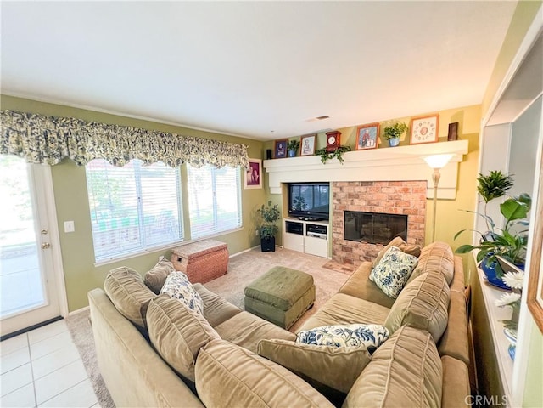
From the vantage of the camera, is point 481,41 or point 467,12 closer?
point 467,12

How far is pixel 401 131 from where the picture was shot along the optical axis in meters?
3.31

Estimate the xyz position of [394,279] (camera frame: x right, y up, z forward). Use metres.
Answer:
(1.10, -0.67, 2.04)

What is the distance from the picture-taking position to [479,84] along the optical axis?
2.25m

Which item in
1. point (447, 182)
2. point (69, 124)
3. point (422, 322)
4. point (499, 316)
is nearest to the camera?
point (422, 322)

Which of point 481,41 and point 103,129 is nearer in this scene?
point 481,41

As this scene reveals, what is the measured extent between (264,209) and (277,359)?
4077 mm

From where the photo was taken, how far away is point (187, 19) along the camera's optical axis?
1.28m

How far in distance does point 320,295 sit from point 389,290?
113cm

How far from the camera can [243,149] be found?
14.7 feet

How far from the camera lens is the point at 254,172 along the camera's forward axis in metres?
4.91

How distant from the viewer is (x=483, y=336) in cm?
157

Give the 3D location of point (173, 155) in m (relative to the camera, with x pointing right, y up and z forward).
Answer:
(-1.46, 0.73, 3.39)

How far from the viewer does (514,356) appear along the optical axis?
0.92 m

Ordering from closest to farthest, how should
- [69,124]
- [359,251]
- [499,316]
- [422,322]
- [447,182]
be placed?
[422,322] < [499,316] < [69,124] < [447,182] < [359,251]

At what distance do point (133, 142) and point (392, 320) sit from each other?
3.34m

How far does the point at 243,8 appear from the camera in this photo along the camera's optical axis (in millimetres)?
1205

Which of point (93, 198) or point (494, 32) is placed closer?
point (494, 32)

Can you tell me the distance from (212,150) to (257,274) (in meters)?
2.22

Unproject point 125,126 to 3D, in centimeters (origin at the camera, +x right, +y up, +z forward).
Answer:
(-191, 101, 297)

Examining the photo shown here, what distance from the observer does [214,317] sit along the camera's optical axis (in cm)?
181

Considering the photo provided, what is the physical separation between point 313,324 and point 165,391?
3.58ft

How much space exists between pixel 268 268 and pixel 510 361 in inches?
123
